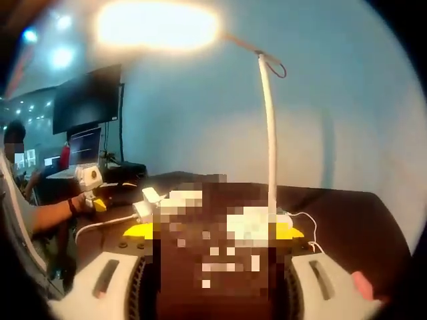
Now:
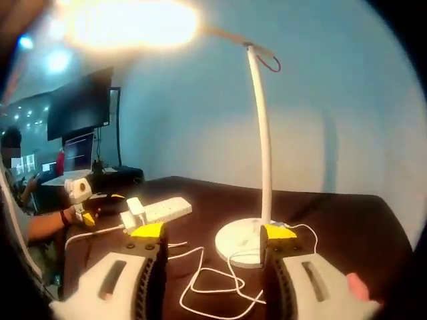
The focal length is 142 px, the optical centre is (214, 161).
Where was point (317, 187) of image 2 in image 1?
[316, 183]
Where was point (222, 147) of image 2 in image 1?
[228, 144]
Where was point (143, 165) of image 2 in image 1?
[145, 162]
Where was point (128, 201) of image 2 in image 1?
[142, 189]
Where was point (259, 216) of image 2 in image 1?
[265, 208]
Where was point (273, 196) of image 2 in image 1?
[275, 190]
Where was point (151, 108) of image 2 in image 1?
[156, 106]
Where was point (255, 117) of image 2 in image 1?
[260, 117]
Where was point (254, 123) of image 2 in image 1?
[259, 123]
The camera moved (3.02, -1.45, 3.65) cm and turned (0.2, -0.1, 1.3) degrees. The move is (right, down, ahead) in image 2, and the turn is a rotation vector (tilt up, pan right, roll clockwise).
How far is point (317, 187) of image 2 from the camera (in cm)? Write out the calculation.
Match in image 1: (316, 183)
Lens distortion: too large to triangulate
Estimated depth ≈ 40.2 cm
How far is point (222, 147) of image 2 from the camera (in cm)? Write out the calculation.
Match in image 1: (228, 144)
Lens distortion: small
Without the rotation = (228, 144) rotated by (-0.2, 0.1, -1.3) degrees = (228, 144)
Parallax in x = 228 − 222 = 6 px, too small to triangulate
Estimated depth ≈ 66.7 cm
